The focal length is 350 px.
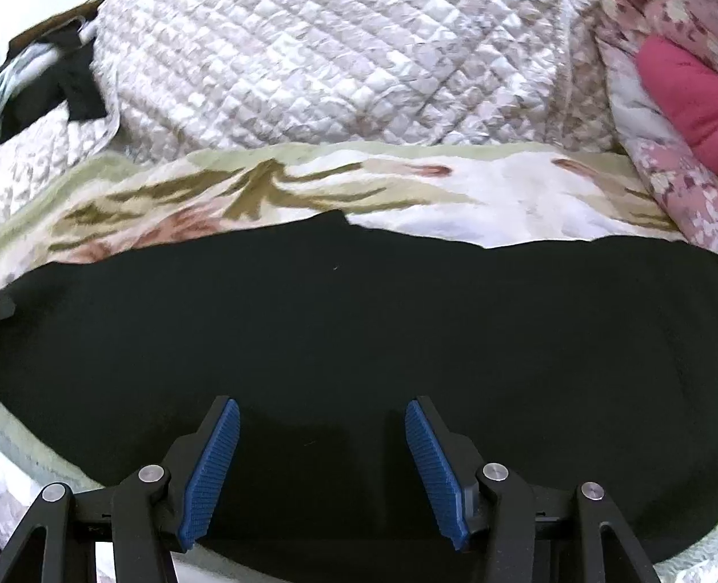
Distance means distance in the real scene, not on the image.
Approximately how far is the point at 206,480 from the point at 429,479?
0.060 m

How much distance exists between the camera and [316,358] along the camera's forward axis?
0.163 m

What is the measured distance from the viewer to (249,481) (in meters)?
0.120

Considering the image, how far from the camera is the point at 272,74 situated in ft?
1.484

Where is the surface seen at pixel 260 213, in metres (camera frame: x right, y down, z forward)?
(-0.097, -0.080, 0.339)

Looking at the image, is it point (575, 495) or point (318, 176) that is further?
point (318, 176)

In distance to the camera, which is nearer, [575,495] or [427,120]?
[575,495]

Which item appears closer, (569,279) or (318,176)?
(569,279)

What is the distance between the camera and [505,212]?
0.279 m

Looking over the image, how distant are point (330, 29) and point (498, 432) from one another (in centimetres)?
53.8

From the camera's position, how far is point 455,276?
195 millimetres

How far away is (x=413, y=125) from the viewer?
0.461 m

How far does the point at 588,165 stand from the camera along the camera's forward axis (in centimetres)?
34.4

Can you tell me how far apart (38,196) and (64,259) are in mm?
215

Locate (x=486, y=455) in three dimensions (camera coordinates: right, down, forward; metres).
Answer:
(0.050, 0.061, 0.116)

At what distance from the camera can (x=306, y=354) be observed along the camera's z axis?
16.6 centimetres

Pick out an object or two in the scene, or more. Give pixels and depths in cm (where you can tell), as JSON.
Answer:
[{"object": "quilted coverlet", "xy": [351, 58], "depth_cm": 42.4}, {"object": "pants", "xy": [351, 366], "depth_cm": 15.7}, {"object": "patterned fleece blanket", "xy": [266, 183], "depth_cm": 39.3}, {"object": "pink pillow", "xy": [711, 103]}]

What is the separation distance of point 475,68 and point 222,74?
0.384m
